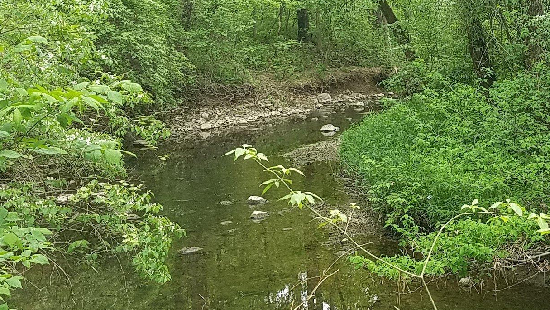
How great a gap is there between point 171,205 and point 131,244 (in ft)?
20.4

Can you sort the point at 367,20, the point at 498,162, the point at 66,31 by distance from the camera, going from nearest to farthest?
the point at 66,31, the point at 498,162, the point at 367,20

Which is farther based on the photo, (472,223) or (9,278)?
(472,223)

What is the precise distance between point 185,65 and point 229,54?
10.0ft

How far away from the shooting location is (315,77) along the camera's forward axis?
2474 cm

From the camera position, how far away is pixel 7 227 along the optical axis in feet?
7.57

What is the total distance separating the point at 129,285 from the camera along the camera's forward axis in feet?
22.9

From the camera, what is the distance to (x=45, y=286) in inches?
275

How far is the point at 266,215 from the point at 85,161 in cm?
551

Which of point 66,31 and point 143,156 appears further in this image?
point 143,156

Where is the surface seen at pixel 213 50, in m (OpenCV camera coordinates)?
(-2.41, -4.12, 20.07)

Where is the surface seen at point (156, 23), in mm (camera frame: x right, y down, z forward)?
(-3898, -4336, 16745)

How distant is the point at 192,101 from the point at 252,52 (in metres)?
5.19

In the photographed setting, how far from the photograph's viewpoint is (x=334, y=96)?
78.8 ft

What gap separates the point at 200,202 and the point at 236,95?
11.4 metres

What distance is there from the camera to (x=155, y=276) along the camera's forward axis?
14.9ft

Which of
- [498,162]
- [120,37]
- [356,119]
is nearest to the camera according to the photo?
[498,162]

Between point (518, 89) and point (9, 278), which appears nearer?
point (9, 278)

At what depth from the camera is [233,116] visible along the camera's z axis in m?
20.0

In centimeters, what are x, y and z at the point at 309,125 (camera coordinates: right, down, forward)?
(123, -104, 1832)

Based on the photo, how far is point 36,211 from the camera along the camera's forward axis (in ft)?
14.5

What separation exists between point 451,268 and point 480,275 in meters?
0.66

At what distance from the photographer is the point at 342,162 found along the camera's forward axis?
11250 mm
